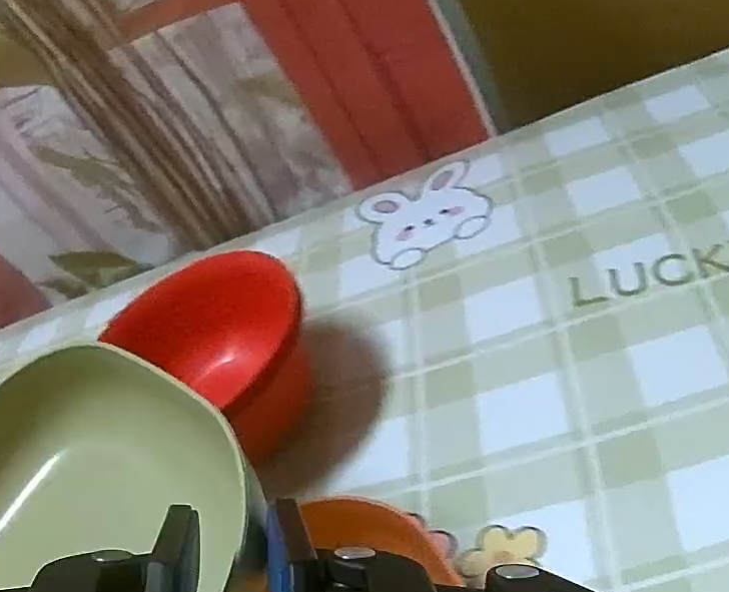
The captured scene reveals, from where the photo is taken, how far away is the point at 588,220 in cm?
35.6

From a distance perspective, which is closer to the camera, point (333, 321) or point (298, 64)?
point (333, 321)

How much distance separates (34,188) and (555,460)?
423mm

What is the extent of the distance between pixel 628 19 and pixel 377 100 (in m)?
0.19

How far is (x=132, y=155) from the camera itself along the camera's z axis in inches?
19.79

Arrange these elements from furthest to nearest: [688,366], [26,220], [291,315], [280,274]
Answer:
[26,220]
[280,274]
[291,315]
[688,366]

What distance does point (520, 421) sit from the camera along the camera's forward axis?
287 millimetres

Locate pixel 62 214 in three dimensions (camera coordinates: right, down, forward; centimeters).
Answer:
(-22.7, -6.4, 53.3)

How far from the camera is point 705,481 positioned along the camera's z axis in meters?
0.23

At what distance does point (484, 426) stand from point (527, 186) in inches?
6.17

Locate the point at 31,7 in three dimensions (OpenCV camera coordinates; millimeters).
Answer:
(-202, -186, 413)

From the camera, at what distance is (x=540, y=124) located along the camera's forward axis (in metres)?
0.45

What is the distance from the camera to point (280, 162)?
50.9 cm

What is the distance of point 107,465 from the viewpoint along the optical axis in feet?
0.62

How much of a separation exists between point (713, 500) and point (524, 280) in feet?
0.48

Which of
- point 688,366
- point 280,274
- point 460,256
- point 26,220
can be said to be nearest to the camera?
point 688,366

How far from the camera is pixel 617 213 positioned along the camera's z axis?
1.145ft

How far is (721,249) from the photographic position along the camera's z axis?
30.2 cm

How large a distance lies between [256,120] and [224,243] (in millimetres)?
114

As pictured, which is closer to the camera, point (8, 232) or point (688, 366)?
point (688, 366)

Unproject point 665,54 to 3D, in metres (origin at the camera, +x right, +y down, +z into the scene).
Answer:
(0.219, -0.170, 0.483)

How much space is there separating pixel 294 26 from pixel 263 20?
0.02 metres

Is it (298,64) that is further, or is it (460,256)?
(298,64)
